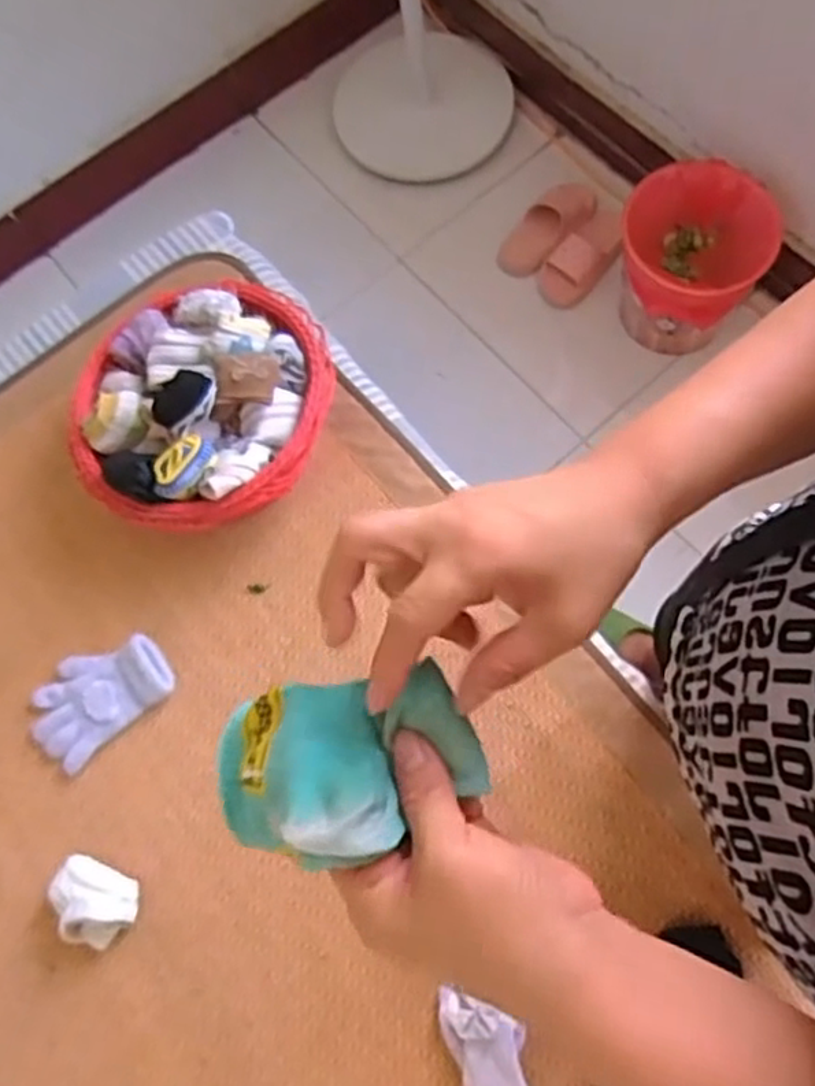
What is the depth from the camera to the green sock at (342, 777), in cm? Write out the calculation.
Edges: (219, 795), (482, 747)
Real span across the line of sight ≈ 11.5 cm
Span in pixels = √((482 - 219)² + (795 - 747)²) = 267 px
Focal length ≈ 820 px
Depth = focal length × real span / span in pixels = 820 × 11.5 / 267 = 35.3 cm
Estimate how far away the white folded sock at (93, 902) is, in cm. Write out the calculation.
Edges: (91, 856), (91, 949)
Real span across the line of sight ≈ 8.8 cm
Span in pixels = 949 - 856 = 93 px
Depth = focal length × real span / span in pixels = 820 × 8.8 / 93 = 77.6 cm
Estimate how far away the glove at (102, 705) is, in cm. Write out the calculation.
Edges: (36, 746), (157, 645)
Real span across the line of sight ≈ 16.4 cm
Span in pixels = √((157 - 36)² + (746 - 645)²) = 158 px
Depth = focal length × real span / span in pixels = 820 × 16.4 / 158 = 85.1 cm
